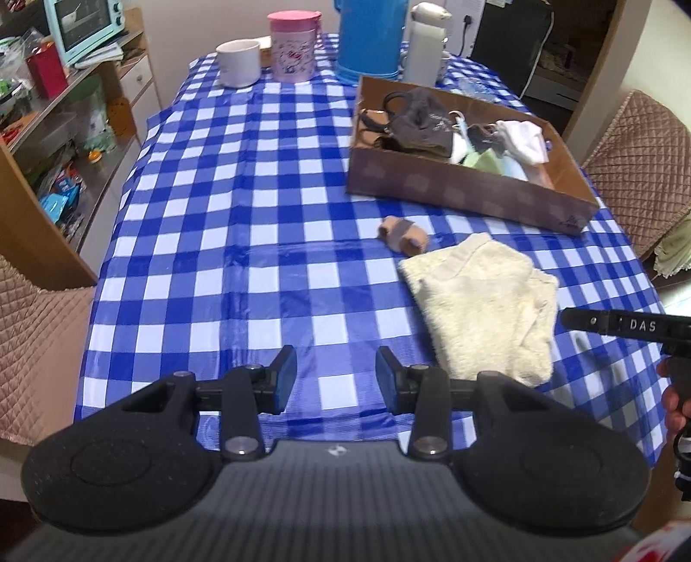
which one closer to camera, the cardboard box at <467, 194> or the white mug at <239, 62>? the cardboard box
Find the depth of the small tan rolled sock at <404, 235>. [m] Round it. 0.31 m
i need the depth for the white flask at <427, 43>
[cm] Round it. 46 cm
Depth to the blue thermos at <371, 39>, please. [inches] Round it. 18 in
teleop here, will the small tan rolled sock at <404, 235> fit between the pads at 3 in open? yes
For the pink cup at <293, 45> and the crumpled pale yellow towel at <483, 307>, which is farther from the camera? the pink cup
